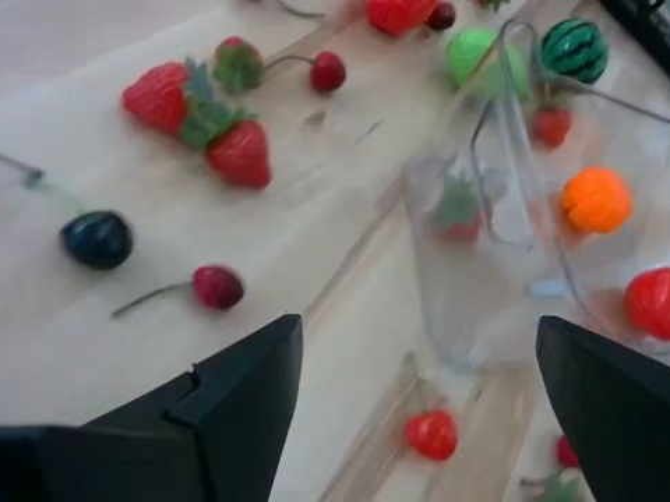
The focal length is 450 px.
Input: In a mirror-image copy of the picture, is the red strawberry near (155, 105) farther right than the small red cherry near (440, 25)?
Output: yes
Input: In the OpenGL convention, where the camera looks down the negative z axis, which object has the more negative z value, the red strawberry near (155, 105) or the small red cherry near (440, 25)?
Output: the small red cherry
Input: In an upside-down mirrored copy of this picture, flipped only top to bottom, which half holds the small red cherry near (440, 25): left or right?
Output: right
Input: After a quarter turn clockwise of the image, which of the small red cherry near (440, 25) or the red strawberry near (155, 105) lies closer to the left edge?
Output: the red strawberry
